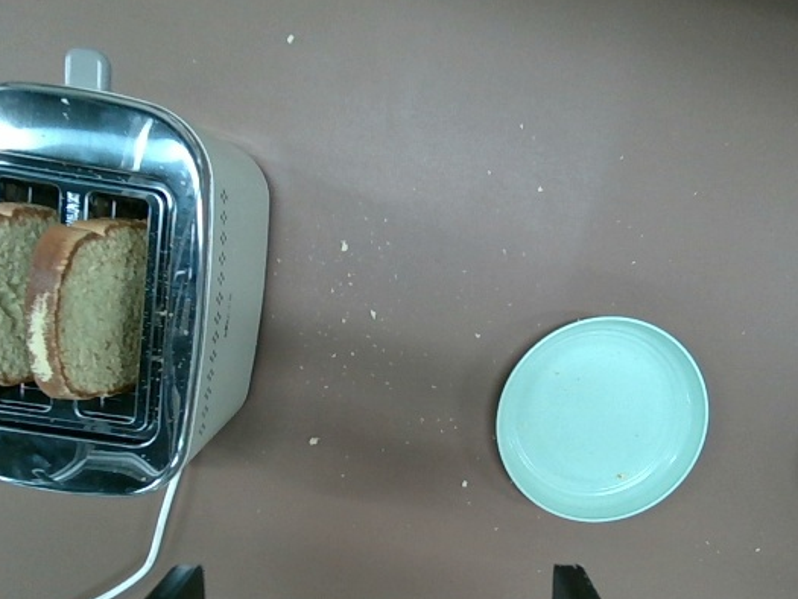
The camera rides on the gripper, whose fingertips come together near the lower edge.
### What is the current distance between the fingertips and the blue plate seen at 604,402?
The blue plate seen at 604,402 is 43.8 cm away.

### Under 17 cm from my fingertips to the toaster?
No.

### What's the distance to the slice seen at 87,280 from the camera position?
32.6 cm, roughly.

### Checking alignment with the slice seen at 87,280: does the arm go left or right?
Hmm, left.

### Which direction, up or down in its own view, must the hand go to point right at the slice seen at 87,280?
Nudge it up.

